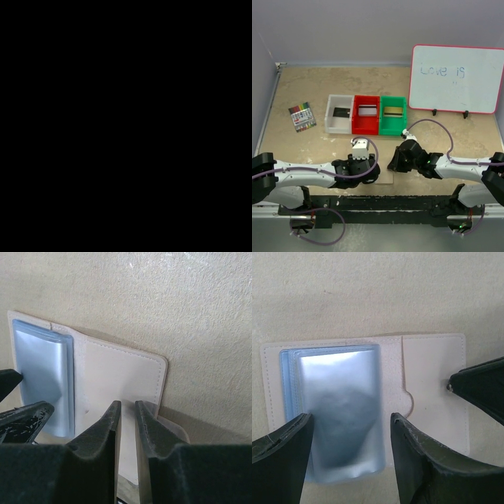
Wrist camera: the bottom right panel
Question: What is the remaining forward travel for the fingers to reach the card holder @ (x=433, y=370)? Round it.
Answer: Something like 5 cm.

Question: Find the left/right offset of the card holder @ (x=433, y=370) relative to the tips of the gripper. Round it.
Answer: Should be 7 cm to the right.

